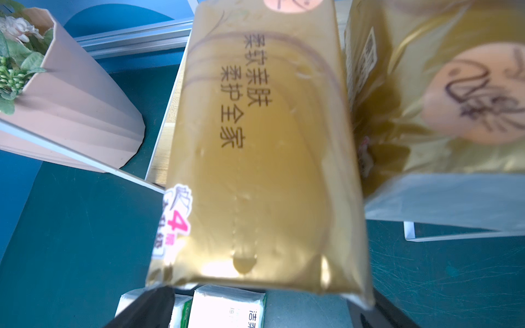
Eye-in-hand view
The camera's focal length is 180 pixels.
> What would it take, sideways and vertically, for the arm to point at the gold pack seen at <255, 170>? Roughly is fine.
0 centimeters to the left and 6 centimeters up.
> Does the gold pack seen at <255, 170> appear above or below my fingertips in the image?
Above.
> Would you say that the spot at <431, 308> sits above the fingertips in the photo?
No.
